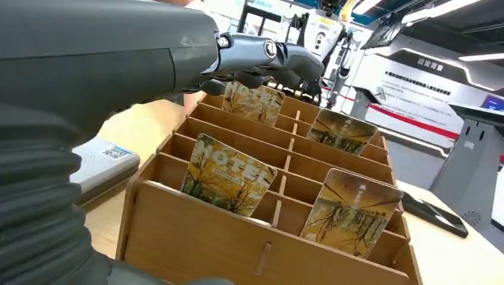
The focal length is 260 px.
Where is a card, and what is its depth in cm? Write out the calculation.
Location: (228, 179)
Edge pixels: (189, 161), (263, 196)
Span in pixels = √((263 − 189)² + (196 − 161)²) = 82 px
Real span ≈ 4.9 cm
Distance = focal length × real span ÷ span in pixels = 260 × 4.9 ÷ 82 = 15.5 cm
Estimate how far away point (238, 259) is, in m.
0.160
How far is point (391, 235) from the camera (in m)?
0.172
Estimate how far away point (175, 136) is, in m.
0.194
